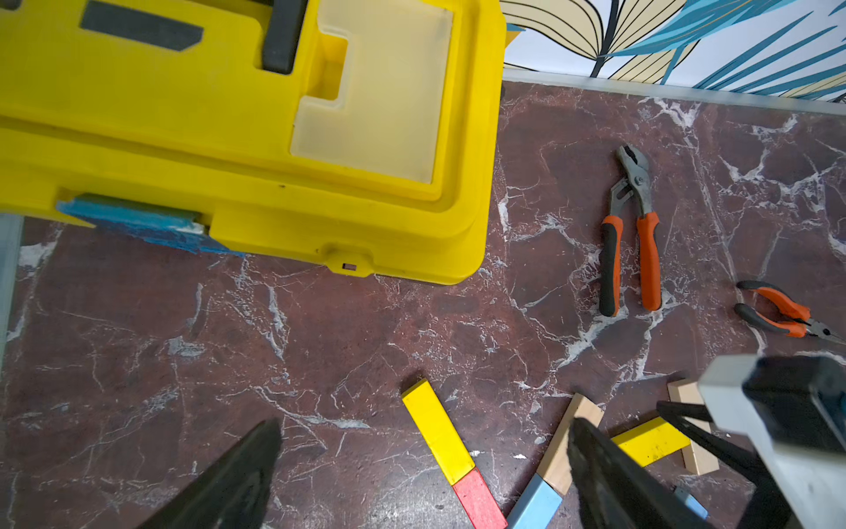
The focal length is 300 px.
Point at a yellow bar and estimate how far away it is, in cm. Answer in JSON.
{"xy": [421, 401], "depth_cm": 28.9}
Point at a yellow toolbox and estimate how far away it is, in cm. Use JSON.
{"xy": [304, 120], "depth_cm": 14.1}
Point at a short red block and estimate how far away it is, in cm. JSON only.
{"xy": [471, 489], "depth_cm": 28.5}
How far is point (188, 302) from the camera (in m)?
0.28
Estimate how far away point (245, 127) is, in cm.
13.6
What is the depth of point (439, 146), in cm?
14.9
